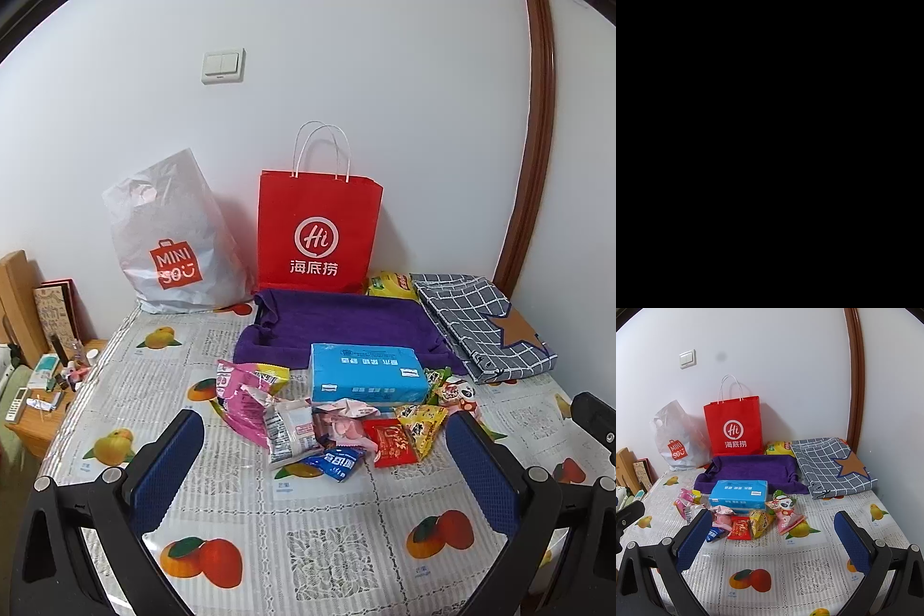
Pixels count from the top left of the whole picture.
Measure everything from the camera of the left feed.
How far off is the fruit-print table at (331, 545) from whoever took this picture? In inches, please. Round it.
Roughly 8 inches

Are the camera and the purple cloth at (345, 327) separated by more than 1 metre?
No

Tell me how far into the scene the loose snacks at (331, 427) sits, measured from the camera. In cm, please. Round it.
Roughly 32 centimetres

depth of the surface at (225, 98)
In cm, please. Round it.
Roughly 48 centimetres

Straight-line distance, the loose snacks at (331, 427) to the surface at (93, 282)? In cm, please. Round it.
Roughly 75 centimetres

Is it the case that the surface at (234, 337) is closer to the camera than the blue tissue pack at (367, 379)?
No

